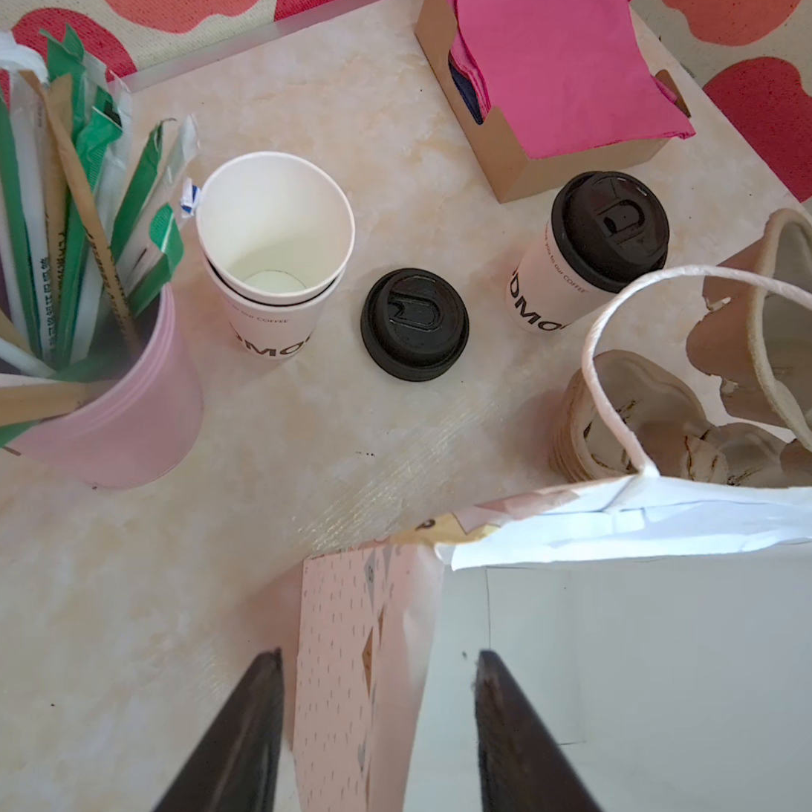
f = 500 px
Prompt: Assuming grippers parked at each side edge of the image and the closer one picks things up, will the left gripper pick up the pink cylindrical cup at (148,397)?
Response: Yes.

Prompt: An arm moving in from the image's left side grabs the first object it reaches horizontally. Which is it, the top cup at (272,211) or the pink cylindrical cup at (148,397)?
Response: The pink cylindrical cup.

